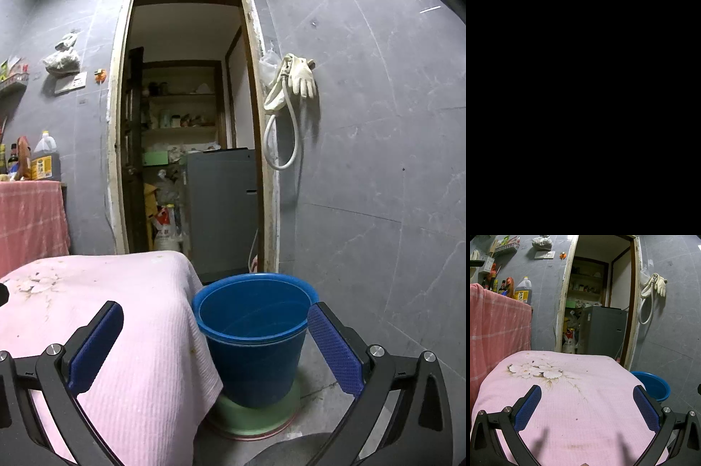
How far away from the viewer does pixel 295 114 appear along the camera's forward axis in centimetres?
91.4

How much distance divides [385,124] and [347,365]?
26.63 inches

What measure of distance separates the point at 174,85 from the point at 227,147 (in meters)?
0.910

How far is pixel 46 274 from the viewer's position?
1.156ft

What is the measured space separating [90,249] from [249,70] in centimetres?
123.2

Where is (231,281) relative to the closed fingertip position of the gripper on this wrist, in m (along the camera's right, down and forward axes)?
(0.008, 0.085, 0.434)

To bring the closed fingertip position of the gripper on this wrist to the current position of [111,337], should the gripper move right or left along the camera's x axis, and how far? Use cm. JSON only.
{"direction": "left", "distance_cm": 4.5}

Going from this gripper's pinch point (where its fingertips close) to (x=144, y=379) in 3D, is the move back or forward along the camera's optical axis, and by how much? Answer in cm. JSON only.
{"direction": "forward", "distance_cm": 4.0}

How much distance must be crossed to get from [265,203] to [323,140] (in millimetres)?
416

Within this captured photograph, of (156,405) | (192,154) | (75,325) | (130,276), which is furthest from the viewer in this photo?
(192,154)

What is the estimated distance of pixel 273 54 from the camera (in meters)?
0.832

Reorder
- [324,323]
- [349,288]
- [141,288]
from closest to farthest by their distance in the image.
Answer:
[324,323] < [141,288] < [349,288]

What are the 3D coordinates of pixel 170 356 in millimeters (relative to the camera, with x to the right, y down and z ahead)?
(-68, 138, 211)

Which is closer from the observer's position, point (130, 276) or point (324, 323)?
point (324, 323)

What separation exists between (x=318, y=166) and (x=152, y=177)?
4.760ft

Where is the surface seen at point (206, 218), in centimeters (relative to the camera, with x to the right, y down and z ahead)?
(-16.0, -8.9, 133.5)

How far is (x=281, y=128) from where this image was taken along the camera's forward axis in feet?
3.093

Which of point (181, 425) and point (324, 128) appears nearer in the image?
point (181, 425)

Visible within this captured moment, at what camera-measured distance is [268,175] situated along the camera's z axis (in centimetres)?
101.6

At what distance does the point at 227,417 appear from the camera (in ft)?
1.347

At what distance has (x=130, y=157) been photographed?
1551 millimetres

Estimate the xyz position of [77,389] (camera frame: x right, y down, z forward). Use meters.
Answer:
(-0.053, 0.055, 0.048)

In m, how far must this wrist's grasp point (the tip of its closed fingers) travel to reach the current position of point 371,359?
0.093

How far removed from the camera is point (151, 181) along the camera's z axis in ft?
5.940

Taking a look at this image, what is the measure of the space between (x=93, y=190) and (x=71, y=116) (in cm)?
38.0

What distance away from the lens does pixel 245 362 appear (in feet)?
1.137

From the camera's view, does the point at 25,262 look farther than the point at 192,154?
No
